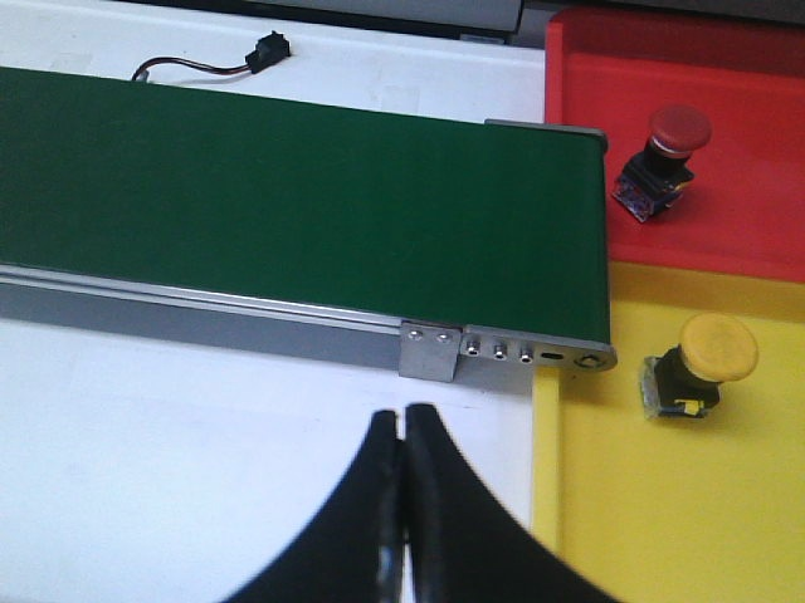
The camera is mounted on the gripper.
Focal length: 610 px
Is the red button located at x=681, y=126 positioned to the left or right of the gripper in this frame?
I'm going with right.
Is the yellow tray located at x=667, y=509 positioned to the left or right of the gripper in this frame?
I'm going with right.
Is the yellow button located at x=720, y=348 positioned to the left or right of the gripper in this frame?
I'm going with right.
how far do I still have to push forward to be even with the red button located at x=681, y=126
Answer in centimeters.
Still 29.8 centimeters.
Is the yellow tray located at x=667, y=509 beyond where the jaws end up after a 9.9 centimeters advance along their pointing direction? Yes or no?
Yes.
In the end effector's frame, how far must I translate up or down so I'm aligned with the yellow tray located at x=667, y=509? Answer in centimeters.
The gripper should go 16.1 centimeters down.
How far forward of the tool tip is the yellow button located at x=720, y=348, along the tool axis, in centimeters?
That'd be 18.1 centimeters.
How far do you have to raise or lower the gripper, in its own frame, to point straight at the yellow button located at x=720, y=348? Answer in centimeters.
It's 6.7 centimeters down in the gripper's frame.
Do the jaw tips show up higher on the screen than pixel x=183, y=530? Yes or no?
Yes.
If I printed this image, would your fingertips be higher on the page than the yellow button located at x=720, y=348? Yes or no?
No.
